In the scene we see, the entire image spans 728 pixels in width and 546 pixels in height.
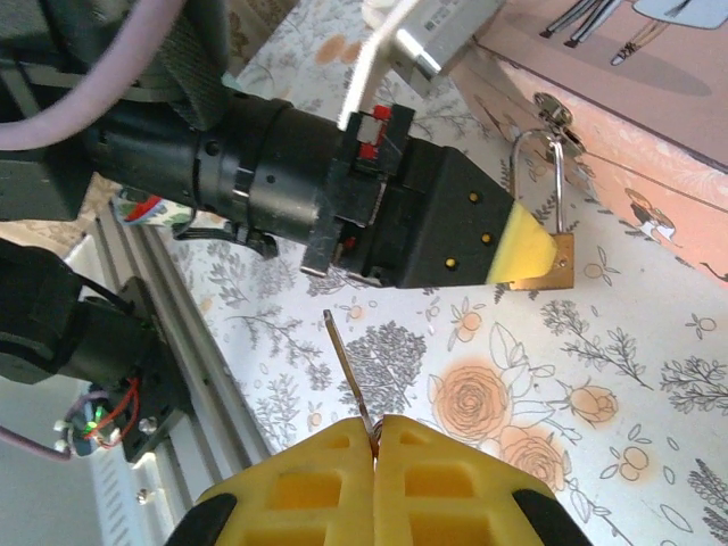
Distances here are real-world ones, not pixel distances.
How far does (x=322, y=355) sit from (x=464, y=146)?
171 millimetres

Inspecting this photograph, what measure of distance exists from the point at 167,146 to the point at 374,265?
95 mm

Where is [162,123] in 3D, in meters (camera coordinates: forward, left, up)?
(0.173, 0.080, 0.058)

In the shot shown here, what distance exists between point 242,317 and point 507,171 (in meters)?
0.23

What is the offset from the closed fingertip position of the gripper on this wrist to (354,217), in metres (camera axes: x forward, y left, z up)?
(0.061, 0.006, 0.055)

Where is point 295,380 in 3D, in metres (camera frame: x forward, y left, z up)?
(0.299, 0.048, -0.072)

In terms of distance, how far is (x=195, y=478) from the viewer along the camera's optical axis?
312 mm

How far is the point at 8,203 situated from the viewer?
0.17 m

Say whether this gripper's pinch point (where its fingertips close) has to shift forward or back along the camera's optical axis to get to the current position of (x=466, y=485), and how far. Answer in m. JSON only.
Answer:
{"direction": "back", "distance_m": 0.024}

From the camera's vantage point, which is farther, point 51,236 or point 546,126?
point 51,236

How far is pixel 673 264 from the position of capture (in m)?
0.20

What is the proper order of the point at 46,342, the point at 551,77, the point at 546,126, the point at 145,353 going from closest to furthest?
1. the point at 551,77
2. the point at 546,126
3. the point at 46,342
4. the point at 145,353

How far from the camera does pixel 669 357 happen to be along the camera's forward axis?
7.45 inches

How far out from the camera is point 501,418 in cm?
21.7

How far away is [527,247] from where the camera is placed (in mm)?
183

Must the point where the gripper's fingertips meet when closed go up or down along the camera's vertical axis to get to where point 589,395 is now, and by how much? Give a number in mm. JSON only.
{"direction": "down", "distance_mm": 20}

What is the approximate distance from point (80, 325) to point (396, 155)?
31.1 centimetres

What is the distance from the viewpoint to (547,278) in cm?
20.2

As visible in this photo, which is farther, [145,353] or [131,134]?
[145,353]

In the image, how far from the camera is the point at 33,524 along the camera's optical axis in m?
0.40

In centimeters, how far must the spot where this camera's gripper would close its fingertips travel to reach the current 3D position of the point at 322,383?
19.7

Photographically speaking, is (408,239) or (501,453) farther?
(501,453)

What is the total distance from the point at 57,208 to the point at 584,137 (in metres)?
0.22

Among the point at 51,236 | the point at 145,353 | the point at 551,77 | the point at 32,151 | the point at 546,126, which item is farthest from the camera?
the point at 51,236

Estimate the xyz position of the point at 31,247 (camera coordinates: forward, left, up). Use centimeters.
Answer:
(32.8, 25.1, 1.9)

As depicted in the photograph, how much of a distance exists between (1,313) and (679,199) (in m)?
0.38

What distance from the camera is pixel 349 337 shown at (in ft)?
0.95
